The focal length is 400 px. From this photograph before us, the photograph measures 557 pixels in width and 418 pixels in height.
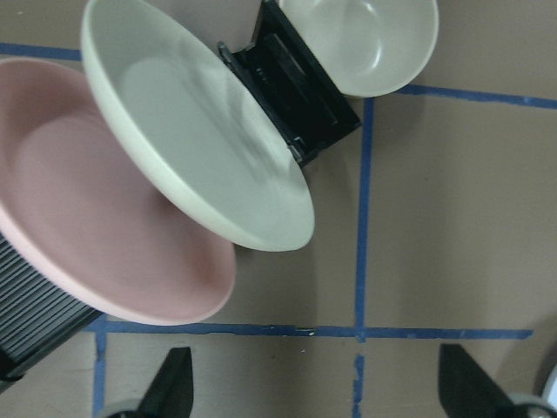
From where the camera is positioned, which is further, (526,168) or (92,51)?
(526,168)

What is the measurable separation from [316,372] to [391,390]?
0.078 meters

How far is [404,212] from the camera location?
0.398 metres

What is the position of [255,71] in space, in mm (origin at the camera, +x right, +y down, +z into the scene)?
(-23, -123, 358)

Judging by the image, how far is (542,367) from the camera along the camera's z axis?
1.373 ft

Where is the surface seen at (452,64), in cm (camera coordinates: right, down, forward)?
(17.1, -14.6, 40.2)

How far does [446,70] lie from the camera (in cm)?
40.2

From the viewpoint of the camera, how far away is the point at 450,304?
0.405 m

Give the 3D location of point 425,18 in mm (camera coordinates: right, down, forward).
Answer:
(125, -167, 350)

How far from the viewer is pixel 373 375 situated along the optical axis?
396 millimetres

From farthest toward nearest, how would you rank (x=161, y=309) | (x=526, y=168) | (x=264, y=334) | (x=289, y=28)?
(x=526, y=168), (x=264, y=334), (x=289, y=28), (x=161, y=309)

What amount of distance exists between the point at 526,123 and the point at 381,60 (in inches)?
6.71

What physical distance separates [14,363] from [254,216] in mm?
250

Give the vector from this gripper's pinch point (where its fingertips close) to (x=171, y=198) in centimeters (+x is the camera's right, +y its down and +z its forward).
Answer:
(-6.6, -6.4, 3.7)

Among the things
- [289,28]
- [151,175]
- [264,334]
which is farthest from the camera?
[264,334]

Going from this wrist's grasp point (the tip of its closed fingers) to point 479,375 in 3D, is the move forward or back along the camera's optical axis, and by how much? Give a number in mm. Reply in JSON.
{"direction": "back", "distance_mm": 38}

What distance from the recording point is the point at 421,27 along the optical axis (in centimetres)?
35.1

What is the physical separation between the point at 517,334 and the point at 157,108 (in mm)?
408

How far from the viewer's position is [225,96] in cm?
35.1

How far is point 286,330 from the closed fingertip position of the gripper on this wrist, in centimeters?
23.1

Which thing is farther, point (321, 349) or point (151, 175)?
point (321, 349)

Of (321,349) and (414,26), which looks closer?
(414,26)

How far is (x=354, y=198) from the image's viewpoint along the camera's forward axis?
1.286 ft

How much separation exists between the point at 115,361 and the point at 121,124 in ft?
0.861

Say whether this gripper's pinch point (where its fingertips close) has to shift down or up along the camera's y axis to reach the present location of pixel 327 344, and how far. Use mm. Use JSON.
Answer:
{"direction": "down", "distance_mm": 72}

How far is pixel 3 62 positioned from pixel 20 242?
4.56 inches

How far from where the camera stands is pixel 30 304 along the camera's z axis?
1.130 feet
